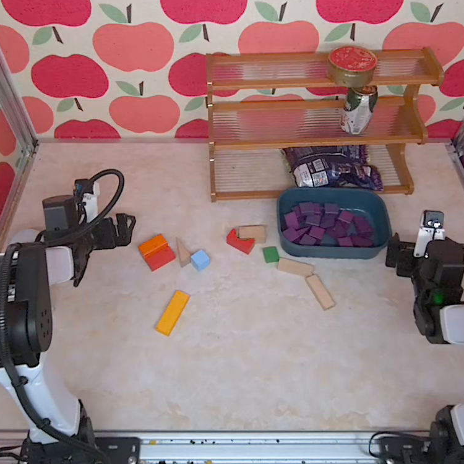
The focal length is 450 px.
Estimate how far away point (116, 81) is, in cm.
113.3
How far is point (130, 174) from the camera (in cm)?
116.5
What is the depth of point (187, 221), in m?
1.079
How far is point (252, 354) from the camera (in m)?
0.878
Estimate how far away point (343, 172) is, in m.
1.054
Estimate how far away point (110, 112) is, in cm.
120.7
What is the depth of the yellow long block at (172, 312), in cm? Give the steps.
Real size ≈ 9.1 cm
Edges: (161, 333), (182, 292)
Apparent size = √((182 - 161)² + (333 - 292)²) = 46 px
Distance from the camera = focal length · real size / apparent size = 450 · 9.1 / 46 = 89.0 cm
